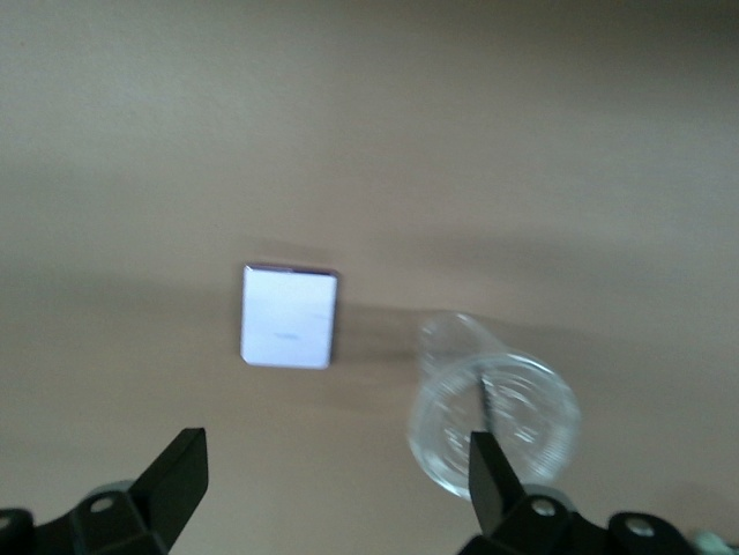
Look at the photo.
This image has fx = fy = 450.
[request] Let me know the depth of the phone. No need to be exact. Don't use digits.
[reply] Thirty-nine centimetres
[request] To pick up the phone, how wide is it across? No need to be exact. Don't use digits.
[reply] Eight centimetres
